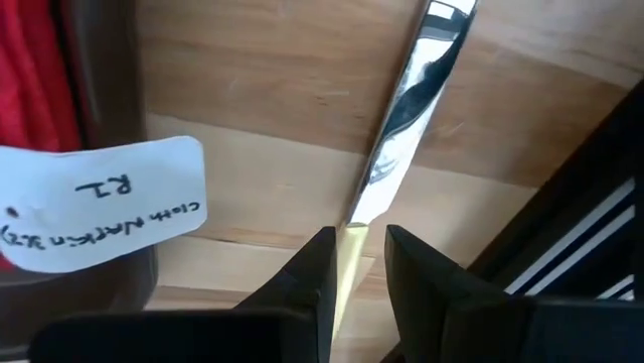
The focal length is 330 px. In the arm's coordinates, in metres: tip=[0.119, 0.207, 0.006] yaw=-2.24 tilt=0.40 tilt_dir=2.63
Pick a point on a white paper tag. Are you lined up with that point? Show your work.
White paper tag: pixel (101, 202)
Where the gripper would land: (354, 206)
Error right in the image ~ -0.064 m
Error up in the image ~ 0.033 m
Image right, in the arm's axes = (cos(yaw), sin(yaw)) = (cos(-2.24), sin(-2.24)) = (-0.620, -0.784)
Image up, in the arm's axes = (-sin(yaw), cos(yaw)) = (0.784, -0.620)
Move = error right * image right + error up * image up = -0.064 * (-0.620, -0.784) + 0.033 * (0.784, -0.620) = (0.066, 0.030) m
Goal = tip + move = (0.119, 0.207) + (0.066, 0.030) = (0.185, 0.237) m
Distance to move = sqrt(0.066**2 + 0.030**2) = 0.072 m
Lined up (within 0.02 m)? 0.072 >= 0.02, so no
